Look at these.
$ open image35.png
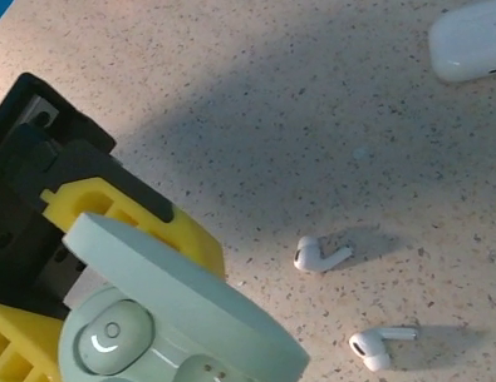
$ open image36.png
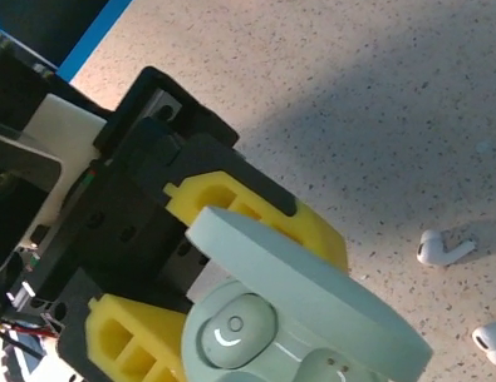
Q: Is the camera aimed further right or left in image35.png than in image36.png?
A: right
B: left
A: A: right
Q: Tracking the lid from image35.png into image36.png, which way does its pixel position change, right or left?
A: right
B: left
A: A: right
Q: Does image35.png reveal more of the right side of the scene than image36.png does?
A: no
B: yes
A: B: yes
